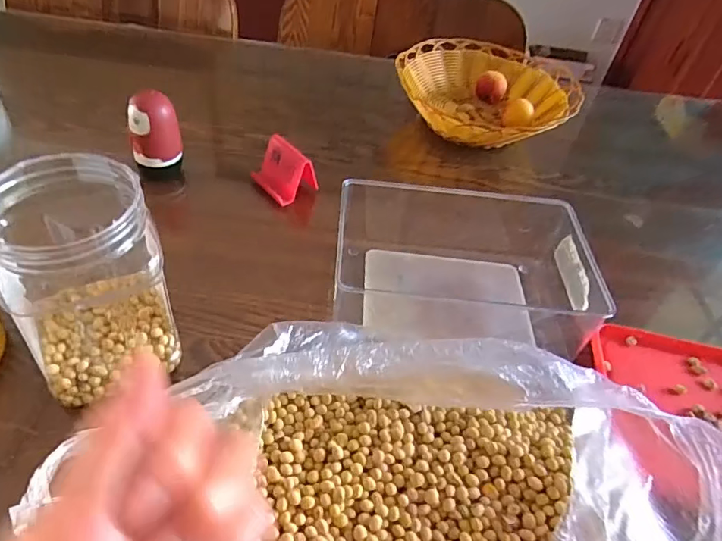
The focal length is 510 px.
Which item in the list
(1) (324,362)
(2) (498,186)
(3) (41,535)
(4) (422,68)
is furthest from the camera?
(4) (422,68)

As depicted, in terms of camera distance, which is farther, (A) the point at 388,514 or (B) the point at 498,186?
(B) the point at 498,186

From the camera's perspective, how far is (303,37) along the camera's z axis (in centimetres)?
86.5

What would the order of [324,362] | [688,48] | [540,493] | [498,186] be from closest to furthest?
[324,362], [540,493], [498,186], [688,48]

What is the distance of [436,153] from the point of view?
0.65 metres

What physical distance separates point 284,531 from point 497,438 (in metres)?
0.15

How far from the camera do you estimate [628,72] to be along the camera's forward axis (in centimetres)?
199.6

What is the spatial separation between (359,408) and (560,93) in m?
0.50

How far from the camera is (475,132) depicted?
577 mm

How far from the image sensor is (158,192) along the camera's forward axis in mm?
542

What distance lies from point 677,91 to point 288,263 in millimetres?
1733

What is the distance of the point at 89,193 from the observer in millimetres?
339

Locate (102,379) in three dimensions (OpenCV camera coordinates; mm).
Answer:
(-177, 74, 337)

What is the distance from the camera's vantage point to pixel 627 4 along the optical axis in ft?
6.34

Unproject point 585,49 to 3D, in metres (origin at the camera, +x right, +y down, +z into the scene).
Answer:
(0.890, -0.880, 2.106)

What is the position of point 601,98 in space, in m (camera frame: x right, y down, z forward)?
(0.945, -0.681, 2.093)

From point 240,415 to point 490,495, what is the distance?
160mm

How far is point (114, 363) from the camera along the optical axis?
0.34 metres

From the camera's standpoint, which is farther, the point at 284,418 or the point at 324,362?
the point at 284,418

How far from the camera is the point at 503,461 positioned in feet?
1.05

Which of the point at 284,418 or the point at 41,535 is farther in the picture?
the point at 284,418

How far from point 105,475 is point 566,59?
2346mm

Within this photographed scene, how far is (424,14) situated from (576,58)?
143.2 centimetres
